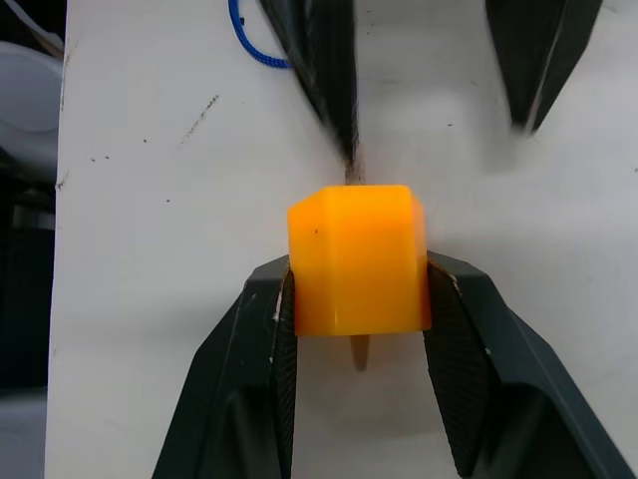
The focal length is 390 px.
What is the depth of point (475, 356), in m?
0.064
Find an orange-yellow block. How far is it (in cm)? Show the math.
Position in the image: (355, 237)
Endpoints: (354, 185), (362, 334)
Apparent size = sqrt((362 - 354)**2 + (334 - 185)**2) = 149 px
Real size ~ 3.0 cm
Distance from the camera = focal length * real size / apparent size = 390 * 3.0 / 149 = 7.9 cm
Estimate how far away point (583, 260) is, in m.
0.101
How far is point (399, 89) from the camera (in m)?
0.113
